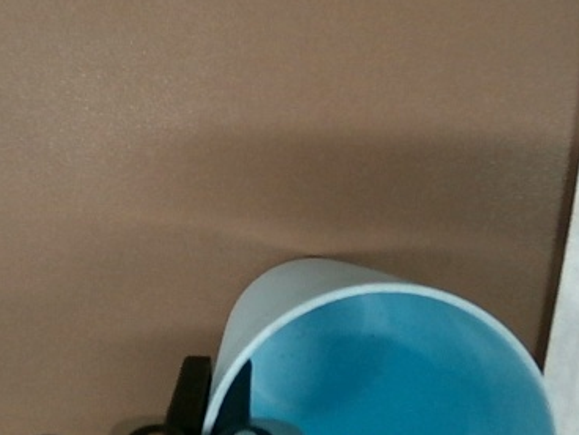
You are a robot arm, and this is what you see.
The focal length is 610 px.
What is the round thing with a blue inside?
A cup
Report the depth value at the blue cup @ (398, 401). Measure in meters.
0.198 metres
Quick check: how far is the point at (228, 139) from the point at (96, 183) in meters?
0.047 metres
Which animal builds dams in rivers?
The beaver
Please compute the straight-line distance between the point at (170, 427) and the blue cup @ (398, 401). Measure in meters.
0.096 metres
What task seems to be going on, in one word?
Grasping
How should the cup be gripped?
Pinch its rim gently, with one finger inside and one outside.
